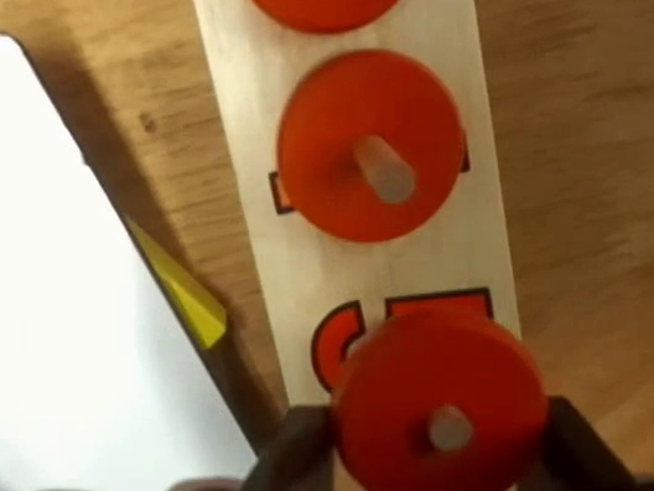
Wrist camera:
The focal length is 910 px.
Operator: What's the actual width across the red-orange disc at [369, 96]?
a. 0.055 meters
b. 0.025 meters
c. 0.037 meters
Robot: c
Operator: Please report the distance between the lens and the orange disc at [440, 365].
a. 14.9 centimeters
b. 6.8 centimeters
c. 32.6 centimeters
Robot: a
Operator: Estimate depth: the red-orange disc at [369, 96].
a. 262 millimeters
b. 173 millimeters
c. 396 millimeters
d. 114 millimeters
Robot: b
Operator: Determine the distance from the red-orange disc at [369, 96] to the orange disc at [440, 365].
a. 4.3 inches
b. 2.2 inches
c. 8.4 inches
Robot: b
